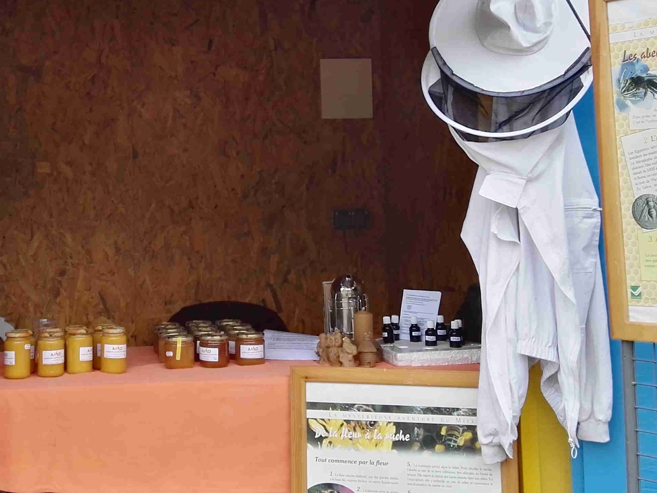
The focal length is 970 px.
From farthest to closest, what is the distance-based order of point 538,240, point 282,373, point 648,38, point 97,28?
point 97,28 > point 282,373 > point 538,240 > point 648,38

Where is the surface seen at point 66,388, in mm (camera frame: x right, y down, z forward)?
(-804, 439, 2971)

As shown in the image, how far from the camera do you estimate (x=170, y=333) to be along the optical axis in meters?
3.47

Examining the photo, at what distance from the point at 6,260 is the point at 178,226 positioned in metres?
0.80

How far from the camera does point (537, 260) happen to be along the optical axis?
274 cm

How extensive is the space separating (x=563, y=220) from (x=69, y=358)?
1.61 meters

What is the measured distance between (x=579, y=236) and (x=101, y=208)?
2363 mm

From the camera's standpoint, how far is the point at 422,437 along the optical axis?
2979 millimetres

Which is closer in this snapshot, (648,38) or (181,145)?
(648,38)

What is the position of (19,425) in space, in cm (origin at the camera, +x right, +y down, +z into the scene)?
(-94, 55, 294)

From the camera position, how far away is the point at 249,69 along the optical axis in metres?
4.57

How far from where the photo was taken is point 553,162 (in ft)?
8.90

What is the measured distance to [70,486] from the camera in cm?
298

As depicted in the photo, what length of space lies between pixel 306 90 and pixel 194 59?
56 cm

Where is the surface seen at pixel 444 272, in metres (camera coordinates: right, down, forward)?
(0.48, 0.10, 4.30)

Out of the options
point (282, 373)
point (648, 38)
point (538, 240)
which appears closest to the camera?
point (648, 38)

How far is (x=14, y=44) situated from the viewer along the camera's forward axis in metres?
4.25

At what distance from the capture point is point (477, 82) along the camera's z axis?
2667 mm

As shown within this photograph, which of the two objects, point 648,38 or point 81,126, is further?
point 81,126

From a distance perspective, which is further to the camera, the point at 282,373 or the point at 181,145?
the point at 181,145

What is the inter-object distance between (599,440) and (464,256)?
4.51ft

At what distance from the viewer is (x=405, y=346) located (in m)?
3.17

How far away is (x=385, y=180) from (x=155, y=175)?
1113 mm
